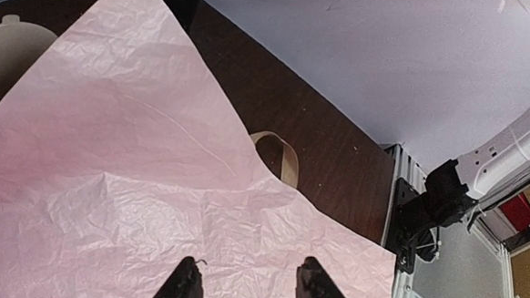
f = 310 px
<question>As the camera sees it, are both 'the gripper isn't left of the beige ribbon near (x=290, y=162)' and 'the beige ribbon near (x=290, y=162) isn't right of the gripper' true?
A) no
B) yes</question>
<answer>A) no</answer>
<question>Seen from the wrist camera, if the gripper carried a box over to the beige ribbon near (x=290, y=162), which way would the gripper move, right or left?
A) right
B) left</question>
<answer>A) right</answer>
